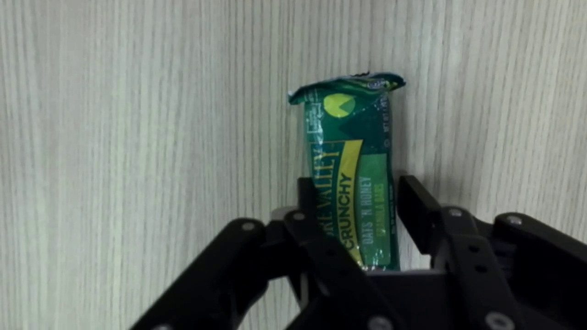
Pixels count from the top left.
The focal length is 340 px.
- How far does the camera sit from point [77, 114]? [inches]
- 7.3 in
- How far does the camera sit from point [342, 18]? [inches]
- 6.6 in
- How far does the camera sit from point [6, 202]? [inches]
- 7.7 in
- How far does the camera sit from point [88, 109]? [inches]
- 7.3 in
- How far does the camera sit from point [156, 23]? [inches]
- 7.0 in
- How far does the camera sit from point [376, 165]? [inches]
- 5.9 in
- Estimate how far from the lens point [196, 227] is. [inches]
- 7.3 in
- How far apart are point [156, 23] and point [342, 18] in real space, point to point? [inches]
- 3.8 in
